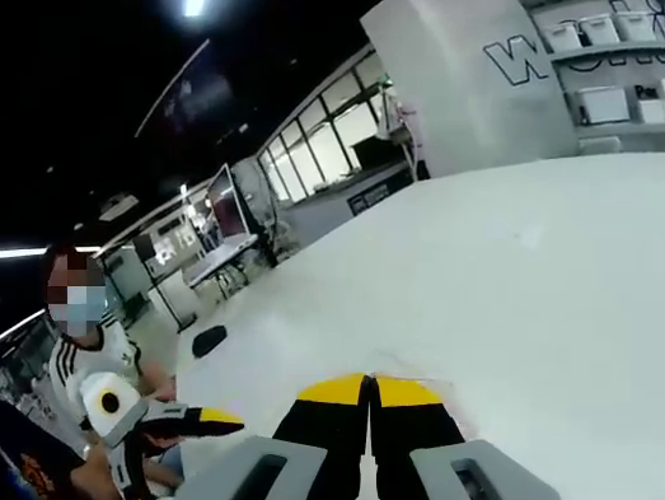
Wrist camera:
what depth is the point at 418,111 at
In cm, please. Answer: 243.0cm or so.
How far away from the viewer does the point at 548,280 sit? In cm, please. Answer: 25.1cm, roughly.
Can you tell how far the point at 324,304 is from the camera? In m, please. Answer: I'd estimate 0.486m.
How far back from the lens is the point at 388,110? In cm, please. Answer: It's about 245.2cm away.
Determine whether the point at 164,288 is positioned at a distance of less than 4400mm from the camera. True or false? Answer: true
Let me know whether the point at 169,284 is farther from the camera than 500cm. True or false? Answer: false
